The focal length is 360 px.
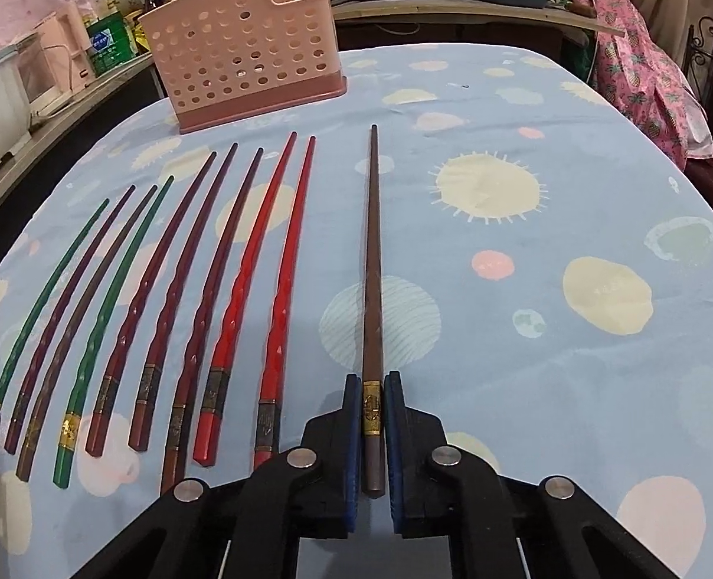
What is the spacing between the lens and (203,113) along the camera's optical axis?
0.33 m

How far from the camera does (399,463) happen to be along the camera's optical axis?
7.1 cm

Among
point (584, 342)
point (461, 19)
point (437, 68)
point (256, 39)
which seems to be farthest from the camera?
point (461, 19)

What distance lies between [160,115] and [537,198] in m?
0.47

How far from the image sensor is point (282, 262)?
177 mm

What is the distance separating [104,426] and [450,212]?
202mm

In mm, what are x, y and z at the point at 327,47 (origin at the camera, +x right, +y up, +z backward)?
(-29, 224, -286)

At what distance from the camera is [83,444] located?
128 mm

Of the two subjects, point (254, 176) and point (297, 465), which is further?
point (254, 176)

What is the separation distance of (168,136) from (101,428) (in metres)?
0.32

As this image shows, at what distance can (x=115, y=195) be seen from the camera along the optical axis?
275 mm

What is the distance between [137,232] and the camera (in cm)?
22.3

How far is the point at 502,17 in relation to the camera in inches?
23.63

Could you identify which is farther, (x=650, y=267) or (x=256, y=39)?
(x=256, y=39)

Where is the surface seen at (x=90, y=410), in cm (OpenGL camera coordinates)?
(-13.4, -5.9, -14.0)

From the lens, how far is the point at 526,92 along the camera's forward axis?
0.28 m

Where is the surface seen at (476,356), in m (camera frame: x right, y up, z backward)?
(0.045, -0.025, -0.131)

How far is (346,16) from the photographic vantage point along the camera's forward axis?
1.971ft

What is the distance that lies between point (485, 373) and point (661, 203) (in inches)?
6.83

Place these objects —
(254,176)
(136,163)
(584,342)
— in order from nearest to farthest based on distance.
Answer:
(584,342) < (254,176) < (136,163)

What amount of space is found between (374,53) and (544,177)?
35.0cm

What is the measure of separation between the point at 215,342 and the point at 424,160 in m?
0.16

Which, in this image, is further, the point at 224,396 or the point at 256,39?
the point at 256,39
